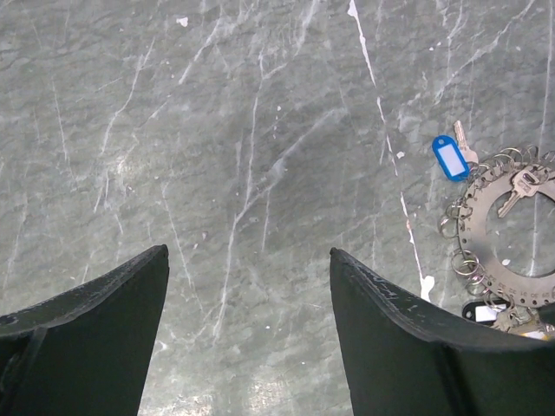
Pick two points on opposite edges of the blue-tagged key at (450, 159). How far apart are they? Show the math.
Actual span ≈ 4.8 cm
Edges: (439, 136), (461, 180)
Span in the image = √((461 − 439)² + (180 − 136)²) = 49 px
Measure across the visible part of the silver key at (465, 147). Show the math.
Actual span ≈ 4.2 cm
Edges: (454, 124), (473, 162)
Span in the image = √((473 − 454)² + (162 − 124)²) = 42 px
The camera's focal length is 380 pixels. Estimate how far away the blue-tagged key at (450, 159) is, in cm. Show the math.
Distance = focal length × actual span ÷ span in the image = 380 × 4.8 ÷ 49 = 37.2 cm
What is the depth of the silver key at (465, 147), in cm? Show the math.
Distance = focal length × actual span ÷ span in the image = 380 × 4.2 ÷ 42 = 38.0 cm
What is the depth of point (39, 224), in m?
0.347
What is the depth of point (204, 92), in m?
0.372
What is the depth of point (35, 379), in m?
0.062
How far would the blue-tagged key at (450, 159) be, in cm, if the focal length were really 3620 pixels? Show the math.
Distance = focal length × actual span ÷ span in the image = 3620 × 4.8 ÷ 49 = 354.6 cm
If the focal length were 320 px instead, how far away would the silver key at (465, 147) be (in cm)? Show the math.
Distance = focal length × actual span ÷ span in the image = 320 × 4.2 ÷ 42 = 32.0 cm
